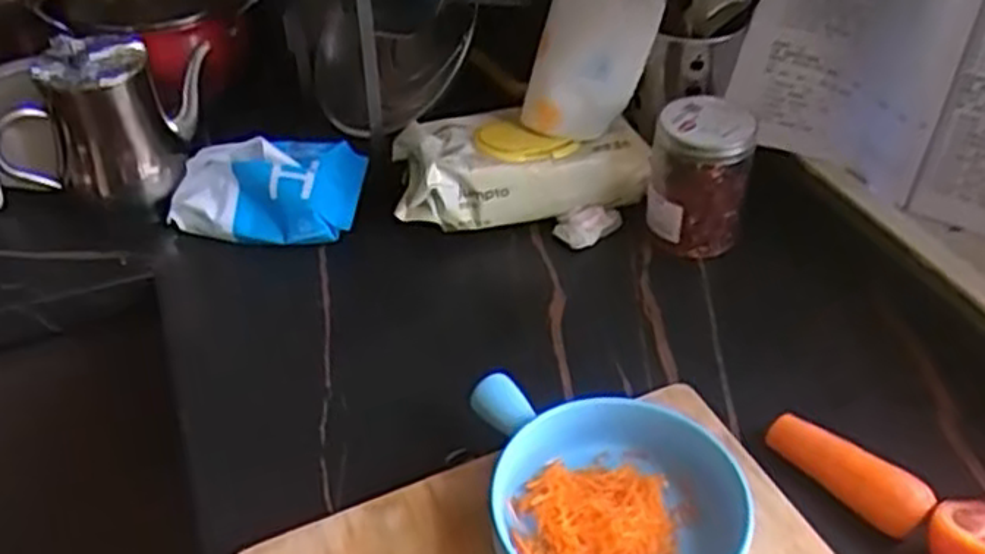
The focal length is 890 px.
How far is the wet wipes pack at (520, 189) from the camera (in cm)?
83.1
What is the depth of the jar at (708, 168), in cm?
77.9
